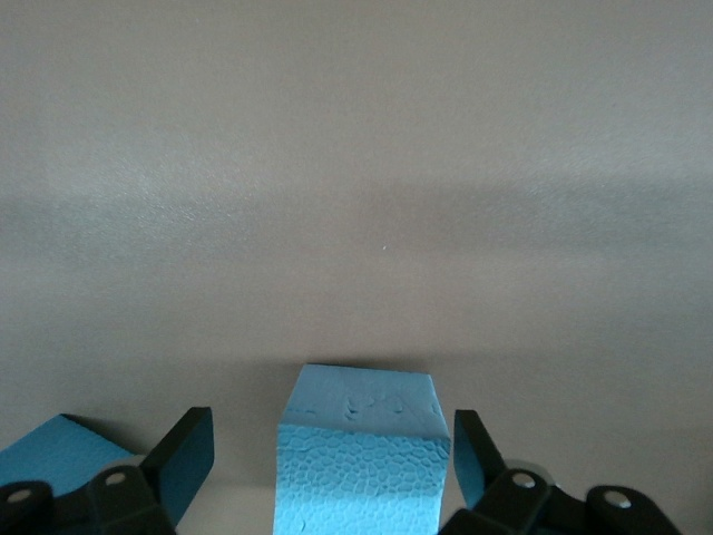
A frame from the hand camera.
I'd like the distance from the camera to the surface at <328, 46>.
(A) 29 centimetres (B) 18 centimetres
B
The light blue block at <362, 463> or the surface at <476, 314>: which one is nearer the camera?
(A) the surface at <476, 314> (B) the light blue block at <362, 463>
B
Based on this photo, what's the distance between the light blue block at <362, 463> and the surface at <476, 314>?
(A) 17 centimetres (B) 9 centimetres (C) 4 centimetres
B
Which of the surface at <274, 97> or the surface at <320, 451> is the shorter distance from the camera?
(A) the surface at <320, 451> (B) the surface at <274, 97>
A
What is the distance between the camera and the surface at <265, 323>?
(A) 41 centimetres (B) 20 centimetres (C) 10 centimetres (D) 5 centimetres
B
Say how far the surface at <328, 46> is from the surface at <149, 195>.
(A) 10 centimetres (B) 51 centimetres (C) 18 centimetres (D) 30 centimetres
A
